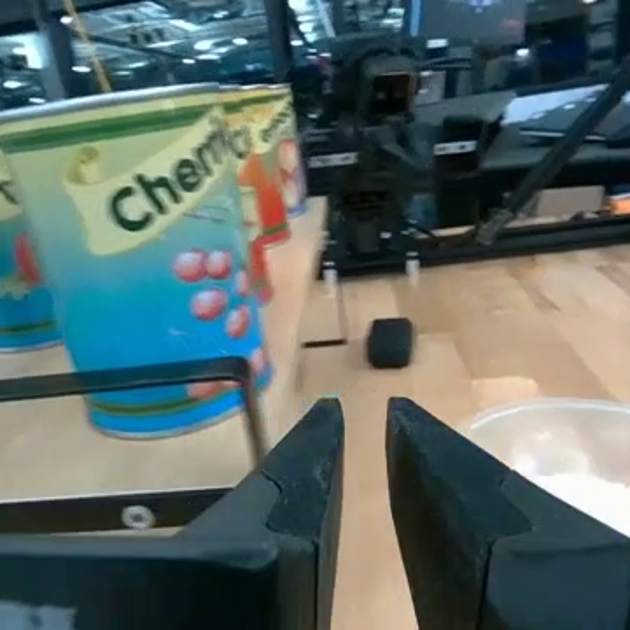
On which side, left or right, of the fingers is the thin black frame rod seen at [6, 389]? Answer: My answer: left.
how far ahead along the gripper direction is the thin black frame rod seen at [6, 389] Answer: 1.2in or so.
